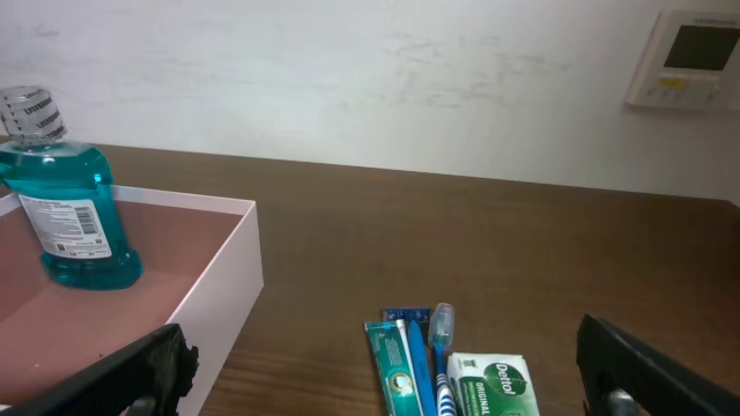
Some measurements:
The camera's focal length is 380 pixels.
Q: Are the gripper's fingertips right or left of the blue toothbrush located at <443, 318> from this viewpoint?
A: left
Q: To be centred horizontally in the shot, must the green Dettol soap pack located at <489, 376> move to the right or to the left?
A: left
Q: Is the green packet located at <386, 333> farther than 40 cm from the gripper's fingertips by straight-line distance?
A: no
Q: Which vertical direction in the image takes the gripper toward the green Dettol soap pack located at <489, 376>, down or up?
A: down
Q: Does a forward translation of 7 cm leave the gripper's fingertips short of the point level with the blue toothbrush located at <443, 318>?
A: yes
